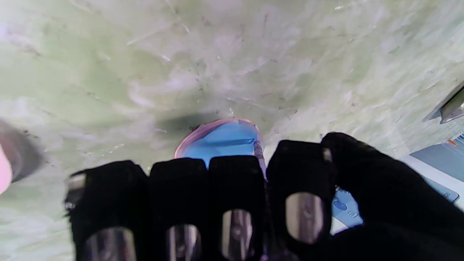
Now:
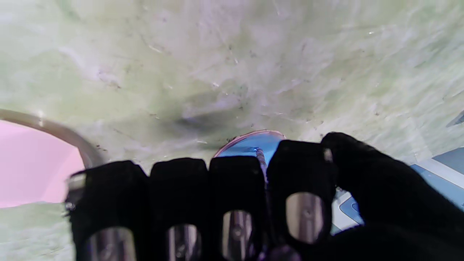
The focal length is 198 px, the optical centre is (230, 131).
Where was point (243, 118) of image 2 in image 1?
[206, 102]
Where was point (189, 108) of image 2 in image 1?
[137, 87]
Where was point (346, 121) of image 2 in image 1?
[322, 111]
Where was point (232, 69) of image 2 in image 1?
[184, 39]
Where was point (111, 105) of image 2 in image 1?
[33, 78]
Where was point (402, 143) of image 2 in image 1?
[380, 137]
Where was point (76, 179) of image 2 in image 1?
on the gripper
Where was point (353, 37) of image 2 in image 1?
[321, 10]
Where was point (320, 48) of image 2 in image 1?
[285, 20]
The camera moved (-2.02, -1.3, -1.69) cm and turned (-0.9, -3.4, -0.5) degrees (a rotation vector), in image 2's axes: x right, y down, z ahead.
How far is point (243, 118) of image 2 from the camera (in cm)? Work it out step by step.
Same point in image 1: (206, 102)
Lens distortion: small
With the camera's turn undone = (206, 102) rotated by (0.9, 3.4, 0.5) degrees = (218, 99)
Parallax in x = 218 - 243 = -25 px
Pixels from centre = 218 - 230 = -12 px
Depth = (focal length * move right - pixels from centre * move ahead) / parallax = (198 * (-2.02) - (-12) * (-1.69)) / (-25) = (-399.96 - 20.28) / (-25) = -420.24 / (-25) = 16.8 cm
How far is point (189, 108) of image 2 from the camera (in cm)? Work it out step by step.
Same point in image 1: (137, 87)
Lens distortion: small
With the camera's turn undone = (137, 87) rotated by (0.9, 3.4, 0.5) degrees = (151, 84)
Parallax in x = 151 - 189 = -38 px
Pixels from centre = 151 - 230 = -79 px
Depth = (focal length * move right - pixels from centre * move ahead) / parallax = (198 * (-2.02) - (-79) * (-1.69)) / (-38) = (-399.96 - 133.51) / (-38) = -533.47 / (-38) = 14.0 cm
